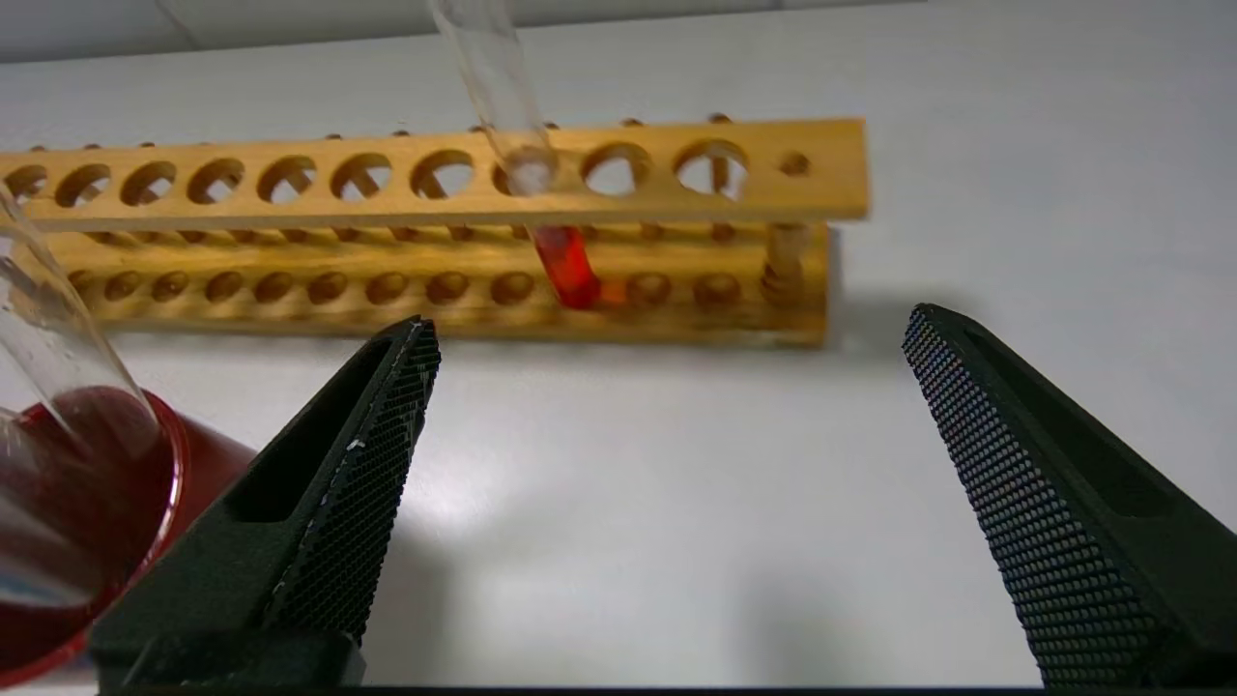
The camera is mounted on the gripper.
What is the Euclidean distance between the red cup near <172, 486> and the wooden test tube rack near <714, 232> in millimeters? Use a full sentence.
Measured in 3D, the distance from the red cup near <172, 486> to the wooden test tube rack near <714, 232> is 208 mm.
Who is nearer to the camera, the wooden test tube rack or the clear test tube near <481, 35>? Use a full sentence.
Comparing how far the wooden test tube rack and the clear test tube near <481, 35> are from the camera, the nearer is the clear test tube.
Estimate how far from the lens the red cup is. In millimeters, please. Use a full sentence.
The estimated depth of the red cup from the camera is 170 mm.
